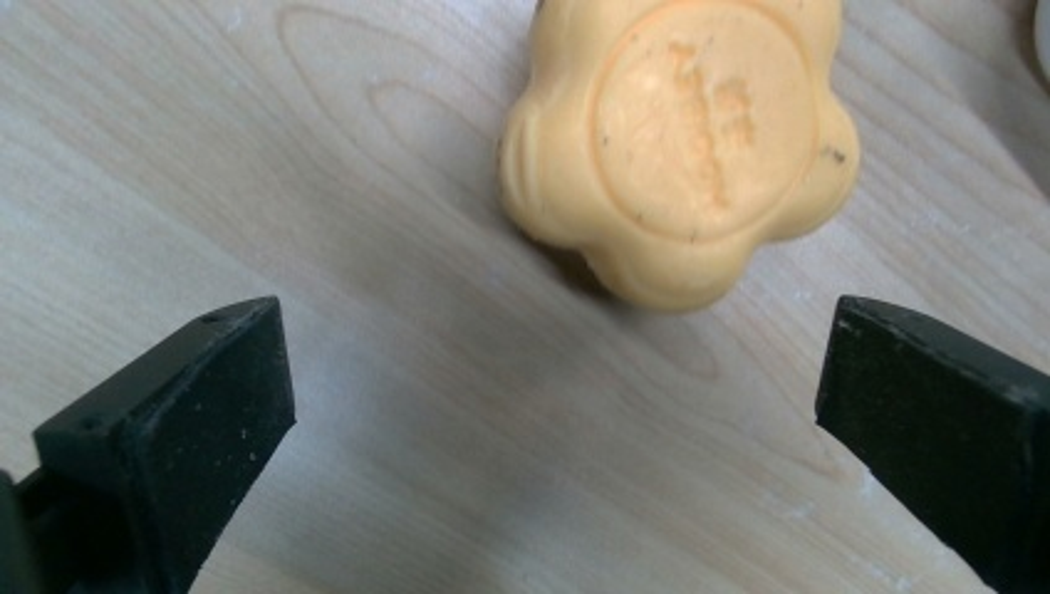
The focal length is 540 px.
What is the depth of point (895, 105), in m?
0.123
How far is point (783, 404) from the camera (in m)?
0.139
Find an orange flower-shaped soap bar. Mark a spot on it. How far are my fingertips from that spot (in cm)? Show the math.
Where the fingertips would meet: at (566, 338), depth: about 11.2 cm
Orange flower-shaped soap bar: at (679, 159), depth: about 8.5 cm
Ahead = object depth - fingertip depth = 8.5 - 11.2 = -2.7 cm
Right of the fingertips: about 1.6 cm
Down from the fingertips: about -3.0 cm
Total distance = sqrt(ahead^2 + right^2 + down^2) = sqrt((-2.7)^2 + 1.6^2 + (-3.0)^2) = 4.3 cm
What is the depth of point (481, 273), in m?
0.122
